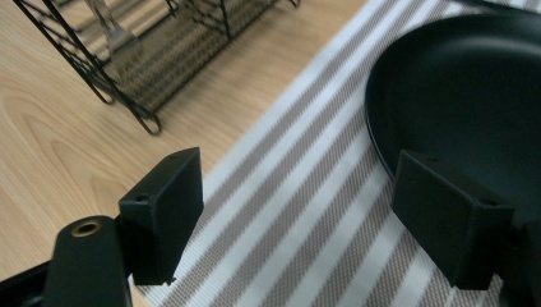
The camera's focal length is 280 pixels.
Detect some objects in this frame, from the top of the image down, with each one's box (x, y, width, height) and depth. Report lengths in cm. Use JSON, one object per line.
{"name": "striped placemat", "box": [142, 0, 359, 307], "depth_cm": 18.0}
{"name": "black plate", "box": [365, 14, 176, 214], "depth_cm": 20.9}

